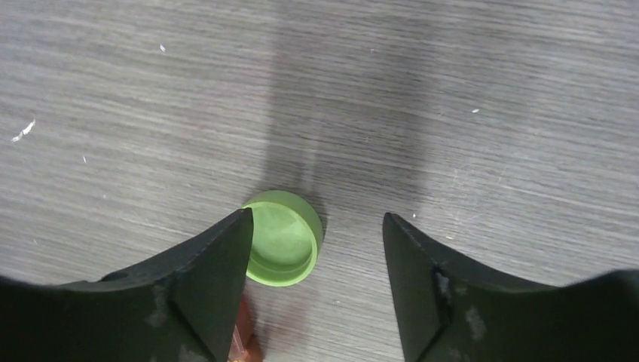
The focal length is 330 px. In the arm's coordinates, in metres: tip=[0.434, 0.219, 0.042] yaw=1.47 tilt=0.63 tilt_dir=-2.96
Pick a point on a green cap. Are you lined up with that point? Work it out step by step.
Green cap: pixel (287, 224)
Going straight down, the gripper lands at: (325, 200)
Gap right in the picture ≈ -0.019 m
Gap up in the picture ≈ -0.013 m
Picture right, in the arm's axes = (cos(yaw), sin(yaw)) = (cos(1.47), sin(1.47)) = (0.101, 0.995)
Picture up, in the arm's axes = (-sin(yaw), cos(yaw)) = (-0.995, 0.101)
Move = gap right * picture right + gap up * picture up = -0.019 * (0.101, 0.995) + (-0.013) * (-0.995, 0.101) = (0.011, -0.020) m
New position = tip + move = (0.434, 0.219) + (0.011, -0.020) = (0.445, 0.199) m
Length of the move = sqrt(0.011^2 + (-0.020)^2) = 0.023 m
Lined up (within 0.02 m)? 0.023 >= 0.02, so no
